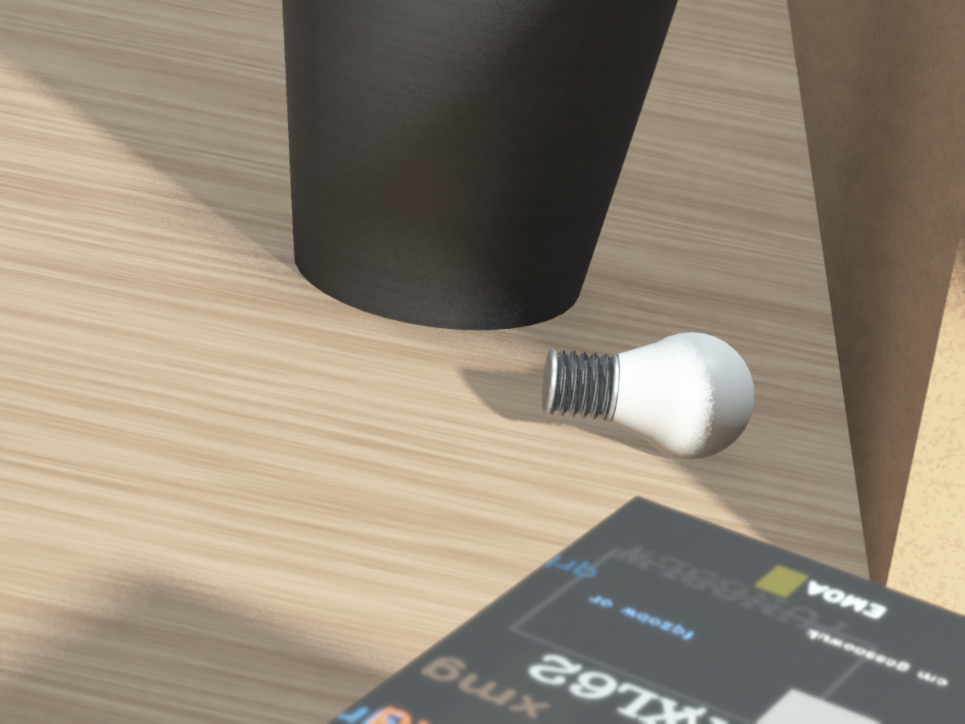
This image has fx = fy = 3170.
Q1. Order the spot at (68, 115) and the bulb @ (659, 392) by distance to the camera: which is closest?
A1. bulb @ (659, 392)

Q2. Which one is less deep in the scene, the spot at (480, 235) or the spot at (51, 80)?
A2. spot at (480, 235)

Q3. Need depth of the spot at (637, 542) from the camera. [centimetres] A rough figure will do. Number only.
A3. 37

